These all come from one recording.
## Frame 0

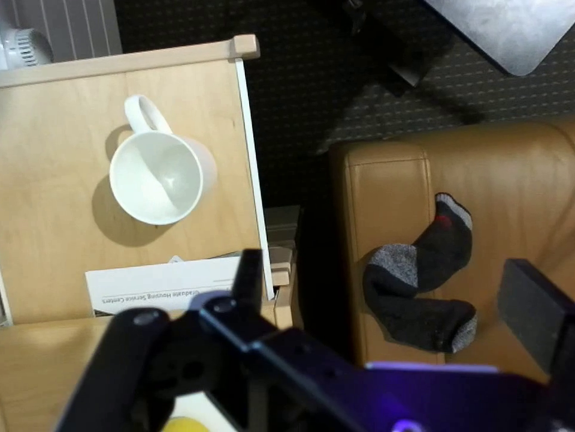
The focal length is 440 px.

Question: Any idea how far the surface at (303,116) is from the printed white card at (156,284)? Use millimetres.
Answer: 758

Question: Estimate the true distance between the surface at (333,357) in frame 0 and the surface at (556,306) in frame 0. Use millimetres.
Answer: 77

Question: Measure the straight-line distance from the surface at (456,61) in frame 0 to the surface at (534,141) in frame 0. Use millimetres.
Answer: 527

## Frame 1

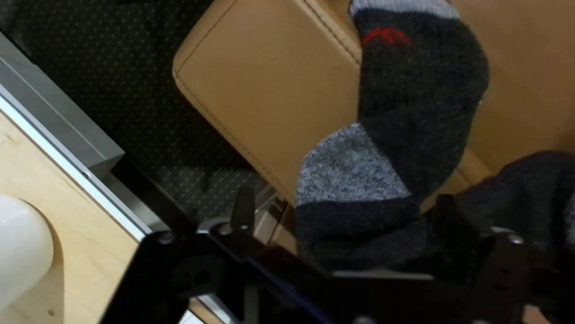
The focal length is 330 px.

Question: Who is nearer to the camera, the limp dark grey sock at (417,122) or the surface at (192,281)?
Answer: surface at (192,281)

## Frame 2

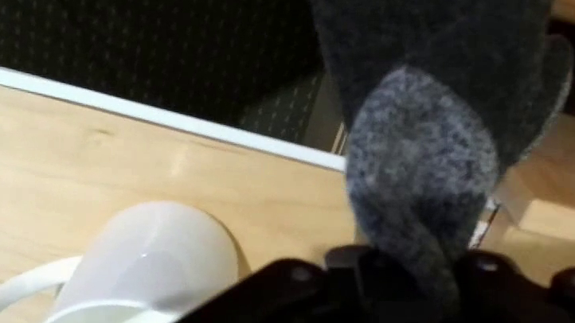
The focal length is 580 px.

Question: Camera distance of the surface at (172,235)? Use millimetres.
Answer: 309

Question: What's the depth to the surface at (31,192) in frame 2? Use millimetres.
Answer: 341

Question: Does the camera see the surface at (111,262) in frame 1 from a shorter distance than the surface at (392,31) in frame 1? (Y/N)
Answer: N.

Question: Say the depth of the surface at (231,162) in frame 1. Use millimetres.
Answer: 987

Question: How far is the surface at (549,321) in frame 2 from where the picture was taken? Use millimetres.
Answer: 98

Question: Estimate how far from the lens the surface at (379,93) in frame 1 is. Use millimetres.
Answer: 193

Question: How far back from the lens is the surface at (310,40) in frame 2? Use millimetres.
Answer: 1007

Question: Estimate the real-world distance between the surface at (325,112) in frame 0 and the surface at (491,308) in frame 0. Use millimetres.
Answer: 681

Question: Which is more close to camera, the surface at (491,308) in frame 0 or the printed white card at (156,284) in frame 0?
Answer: printed white card at (156,284) in frame 0

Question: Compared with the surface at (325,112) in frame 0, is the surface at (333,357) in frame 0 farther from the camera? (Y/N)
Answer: N.

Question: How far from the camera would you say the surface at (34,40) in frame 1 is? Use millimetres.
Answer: 984

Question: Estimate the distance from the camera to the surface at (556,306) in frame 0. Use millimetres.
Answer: 124

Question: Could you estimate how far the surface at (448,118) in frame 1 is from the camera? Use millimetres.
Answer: 190

